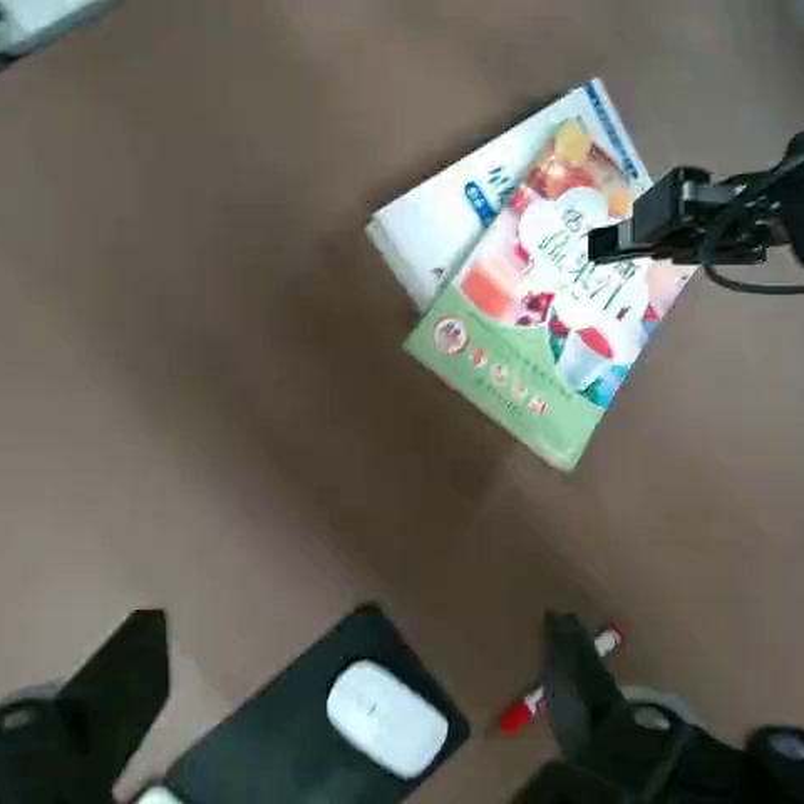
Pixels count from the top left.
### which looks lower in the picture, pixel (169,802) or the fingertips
Pixel (169,802)

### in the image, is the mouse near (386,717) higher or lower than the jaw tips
Lower

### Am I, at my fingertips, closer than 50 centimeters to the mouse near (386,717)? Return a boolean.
True

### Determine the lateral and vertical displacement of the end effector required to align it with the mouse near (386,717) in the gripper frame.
Left 0.6 centimeters; down 24.2 centimeters

